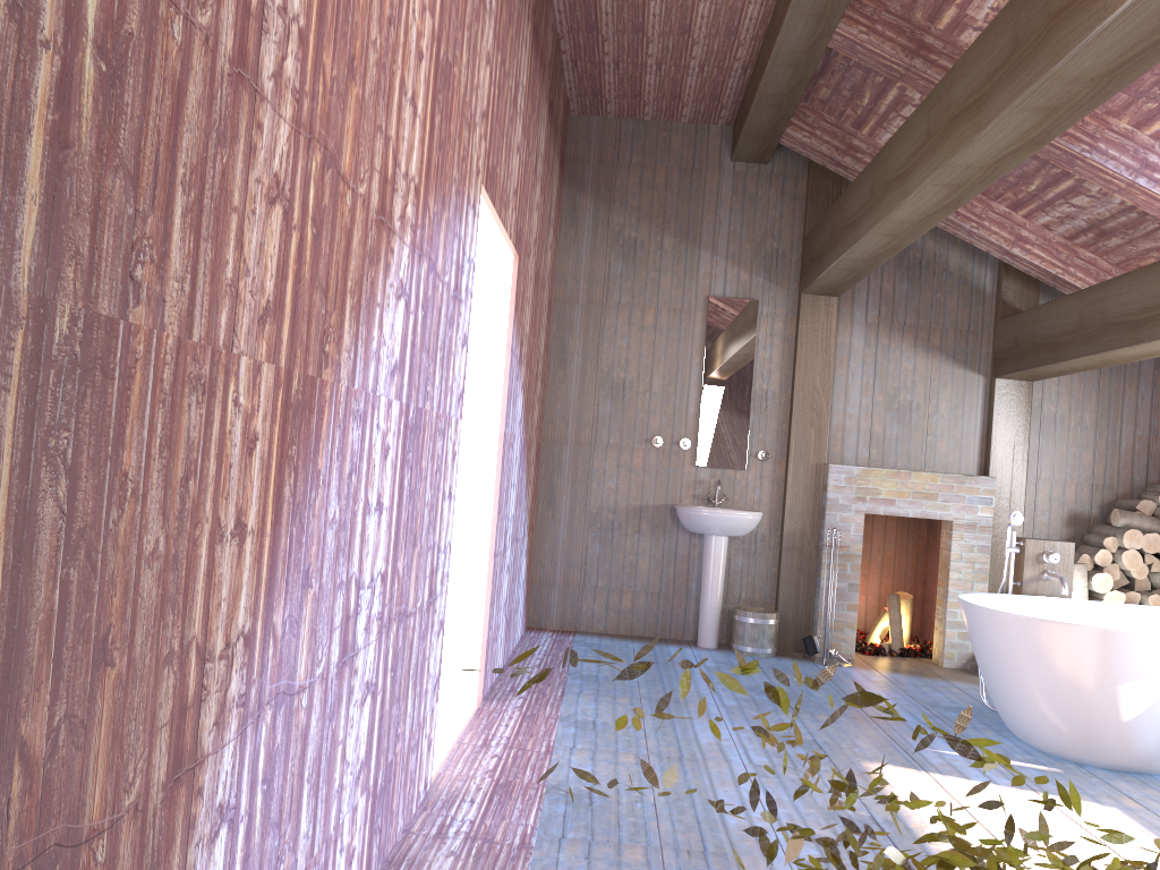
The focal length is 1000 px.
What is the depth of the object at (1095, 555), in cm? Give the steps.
Edge pixels: (1075, 551), (1113, 559)
Physical span ~ 25.6 cm
Span in the image = sqrt((1113 - 1075)**2 + (559 - 551)**2) = 39 px
Distance = focal length * physical span / span in the image = 1000 * 25.6 / 39 = 656.4 cm
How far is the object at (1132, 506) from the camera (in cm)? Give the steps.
Edge pixels: (1116, 500), (1155, 509)
Physical span ~ 26.7 cm
Span in the image = sqrt((1155 - 1116)**2 + (509 - 500)**2) = 40 px
Distance = focal length * physical span / span in the image = 1000 * 26.7 / 40 = 667.5 cm
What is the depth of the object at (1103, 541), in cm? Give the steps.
Edge pixels: (1085, 535), (1118, 547)
Physical span ~ 23.4 cm
Span in the image = sqrt((1118 - 1085)**2 + (547 - 535)**2) = 35 px
Distance = focal length * physical span / span in the image = 1000 * 23.4 / 35 = 668.6 cm
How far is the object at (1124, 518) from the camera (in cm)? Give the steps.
Edge pixels: (1109, 516), (1144, 521)
Physical span ~ 23.3 cm
Span in the image = sqrt((1144 - 1109)**2 + (521 - 516)**2) = 35 px
Distance = focal length * physical span / span in the image = 1000 * 23.3 / 35 = 665.7 cm
